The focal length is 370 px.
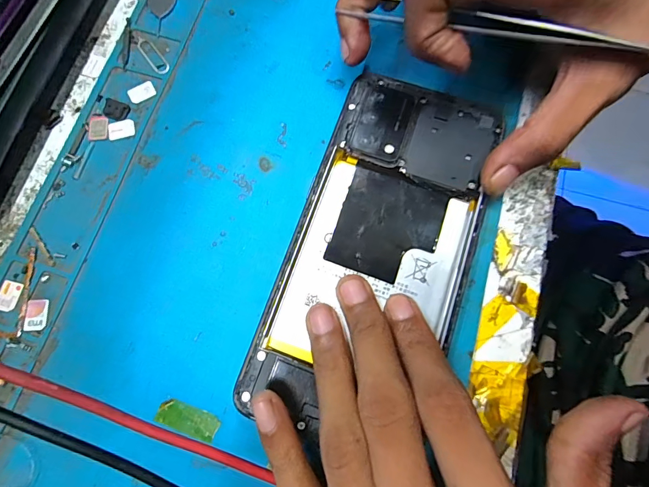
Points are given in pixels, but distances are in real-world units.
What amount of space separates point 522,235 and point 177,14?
0.657 ft

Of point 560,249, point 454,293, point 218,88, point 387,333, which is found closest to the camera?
point 387,333

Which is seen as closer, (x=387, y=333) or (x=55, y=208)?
(x=387, y=333)

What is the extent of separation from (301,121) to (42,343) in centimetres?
14.8

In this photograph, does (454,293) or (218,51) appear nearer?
(454,293)

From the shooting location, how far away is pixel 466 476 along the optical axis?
0.101m

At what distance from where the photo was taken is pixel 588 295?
355mm

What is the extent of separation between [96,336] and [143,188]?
0.217 ft

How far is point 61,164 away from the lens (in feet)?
0.517

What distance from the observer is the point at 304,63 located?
18.1 cm

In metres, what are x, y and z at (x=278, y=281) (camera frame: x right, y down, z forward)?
(-0.019, 0.015, 0.149)

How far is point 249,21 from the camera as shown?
7.27 inches

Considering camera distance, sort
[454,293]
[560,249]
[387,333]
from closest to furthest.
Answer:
[387,333] → [454,293] → [560,249]

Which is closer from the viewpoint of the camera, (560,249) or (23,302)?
(23,302)

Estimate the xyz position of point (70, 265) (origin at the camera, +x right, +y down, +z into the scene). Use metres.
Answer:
(-0.110, 0.009, 0.149)

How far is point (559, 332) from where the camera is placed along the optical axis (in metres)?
0.344

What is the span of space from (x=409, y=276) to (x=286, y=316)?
52 mm

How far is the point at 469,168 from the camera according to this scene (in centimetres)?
16.5

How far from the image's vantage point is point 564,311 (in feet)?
1.162

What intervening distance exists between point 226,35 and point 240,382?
0.167m

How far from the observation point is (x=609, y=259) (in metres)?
0.375

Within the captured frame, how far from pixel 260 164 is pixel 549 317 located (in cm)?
31.7

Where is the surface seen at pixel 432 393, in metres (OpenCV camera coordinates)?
(0.031, 0.044, 0.113)
